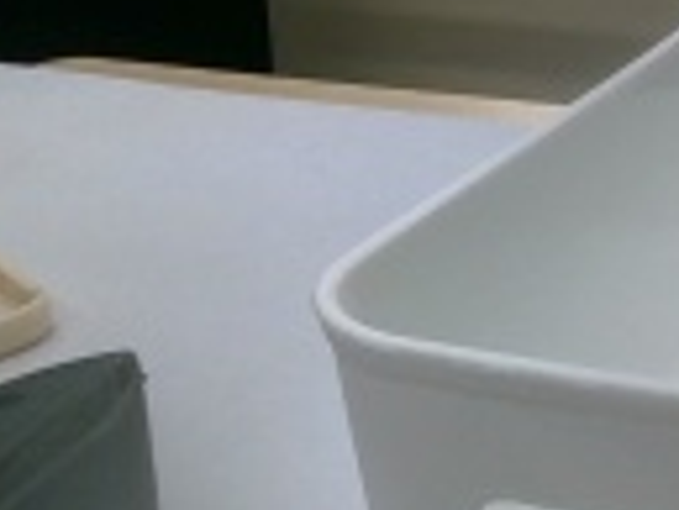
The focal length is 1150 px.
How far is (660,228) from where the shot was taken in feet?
0.922

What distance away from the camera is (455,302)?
193 mm

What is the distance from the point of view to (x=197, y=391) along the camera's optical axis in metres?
0.344

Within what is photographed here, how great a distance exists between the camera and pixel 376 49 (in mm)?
1867

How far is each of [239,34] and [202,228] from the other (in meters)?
1.154

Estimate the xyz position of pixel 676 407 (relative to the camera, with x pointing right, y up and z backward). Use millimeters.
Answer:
(38, -17, -125)

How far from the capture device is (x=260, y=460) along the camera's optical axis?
0.998ft

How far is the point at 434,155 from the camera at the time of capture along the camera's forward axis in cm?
51.3

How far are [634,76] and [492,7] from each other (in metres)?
1.516

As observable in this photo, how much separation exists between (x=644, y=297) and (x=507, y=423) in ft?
0.491

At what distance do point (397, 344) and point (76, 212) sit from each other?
362 mm

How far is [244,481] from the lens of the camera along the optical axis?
11.69 inches

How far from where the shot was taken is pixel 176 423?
329mm

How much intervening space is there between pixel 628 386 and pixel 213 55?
1525 millimetres

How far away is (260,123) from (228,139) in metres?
0.025

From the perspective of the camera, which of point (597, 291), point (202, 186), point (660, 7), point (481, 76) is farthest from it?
point (481, 76)

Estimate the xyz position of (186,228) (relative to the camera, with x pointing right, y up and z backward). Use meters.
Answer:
(-0.055, 0.009, -0.460)

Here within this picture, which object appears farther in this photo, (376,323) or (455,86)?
(455,86)

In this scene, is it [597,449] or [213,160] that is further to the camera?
[213,160]

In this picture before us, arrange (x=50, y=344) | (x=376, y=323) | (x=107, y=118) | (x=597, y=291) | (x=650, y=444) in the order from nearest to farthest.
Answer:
(x=650, y=444), (x=376, y=323), (x=597, y=291), (x=50, y=344), (x=107, y=118)

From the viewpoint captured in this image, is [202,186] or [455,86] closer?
[202,186]

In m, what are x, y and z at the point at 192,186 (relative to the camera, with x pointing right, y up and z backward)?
(-0.058, 0.028, -0.506)

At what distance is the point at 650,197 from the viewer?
0.272 meters
